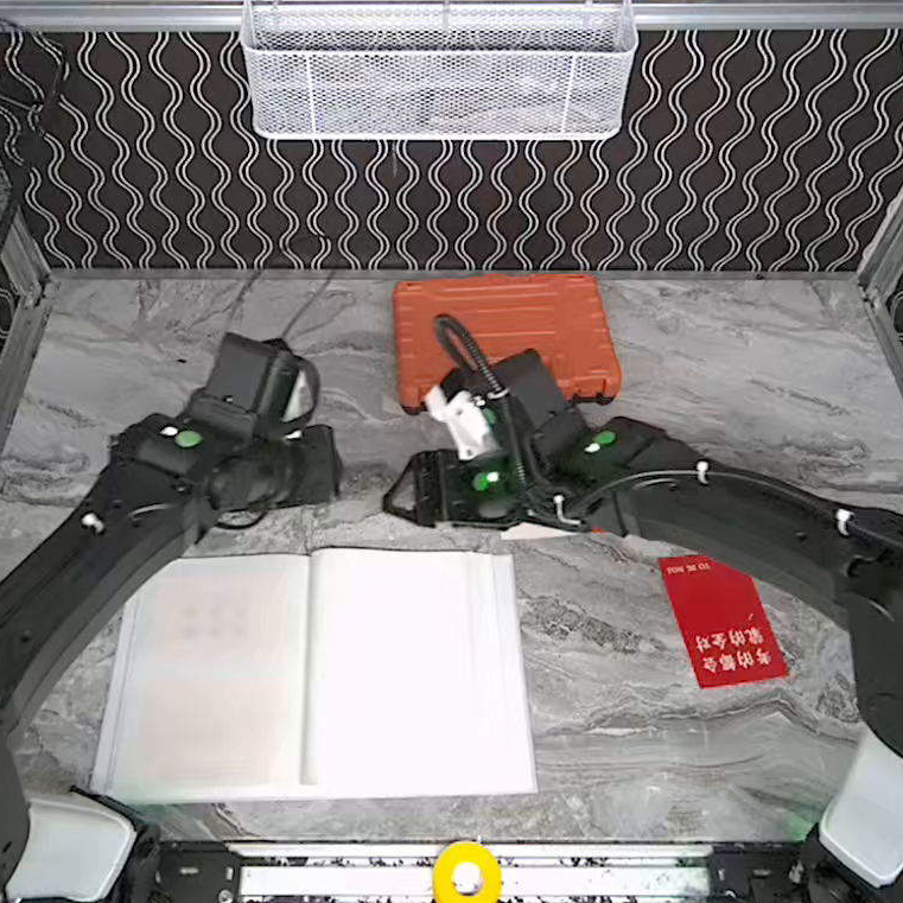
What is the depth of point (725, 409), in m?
1.097
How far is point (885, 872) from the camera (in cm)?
62.4
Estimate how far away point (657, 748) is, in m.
0.843
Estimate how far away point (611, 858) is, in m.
0.792
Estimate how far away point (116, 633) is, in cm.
91.0
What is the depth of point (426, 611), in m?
0.918
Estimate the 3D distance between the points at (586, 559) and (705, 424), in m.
0.237
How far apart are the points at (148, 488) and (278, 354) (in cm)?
15.0
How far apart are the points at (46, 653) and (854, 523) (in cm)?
45.6
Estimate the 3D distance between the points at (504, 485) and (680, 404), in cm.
44.2
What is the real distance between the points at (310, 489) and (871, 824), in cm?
47.5
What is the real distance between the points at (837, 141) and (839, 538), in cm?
76.6
